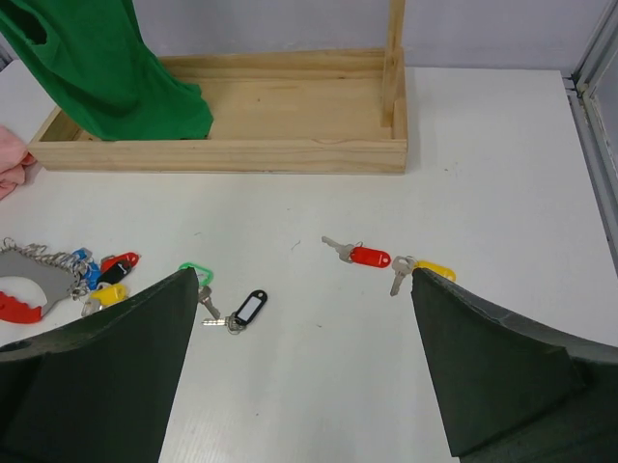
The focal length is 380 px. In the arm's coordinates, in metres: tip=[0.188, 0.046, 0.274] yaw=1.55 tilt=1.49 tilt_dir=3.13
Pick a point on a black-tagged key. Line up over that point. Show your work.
Black-tagged key: at (249, 309)
Spot straight below the gripper: (337, 402)
Gap right in the image: about -0.095 m
Gap up in the image: about 0.100 m
Image right, in the arm's axes = (cos(yaw), sin(yaw)) = (cos(1.55), sin(1.55)) = (0.021, 1.000)
Image up, in the arm's axes = (-sin(yaw), cos(yaw)) = (-1.000, 0.021)
Move = gap right * image right + gap up * image up = -0.095 * (0.021, 1.000) + 0.100 * (-1.000, 0.021) = (-0.102, -0.093) m
Target = tip + move = (0.188, 0.046) + (-0.102, -0.093) = (0.086, -0.047) m
Length of the move = sqrt((-0.102)^2 + (-0.093)^2) = 0.138 m
Lined up to begin with (within 0.02 m)? 0.138 >= 0.02, so no
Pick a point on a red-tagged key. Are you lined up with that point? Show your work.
Red-tagged key: at (363, 256)
Spot straight below the gripper: (337, 402)
Gap right in the image: about 0.039 m
Gap up in the image: about 0.164 m
Image right, in the arm's axes = (cos(yaw), sin(yaw)) = (cos(1.55), sin(1.55)) = (0.021, 1.000)
Image up, in the arm's axes = (-sin(yaw), cos(yaw)) = (-1.000, 0.021)
Move = gap right * image right + gap up * image up = 0.039 * (0.021, 1.000) + 0.164 * (-1.000, 0.021) = (-0.163, 0.042) m
Target = tip + move = (0.188, 0.046) + (-0.163, 0.042) = (0.025, 0.088) m
Length of the move = sqrt((-0.163)^2 + 0.042^2) = 0.168 m
Lined up (within 0.02 m)? 0.168 >= 0.02, so no
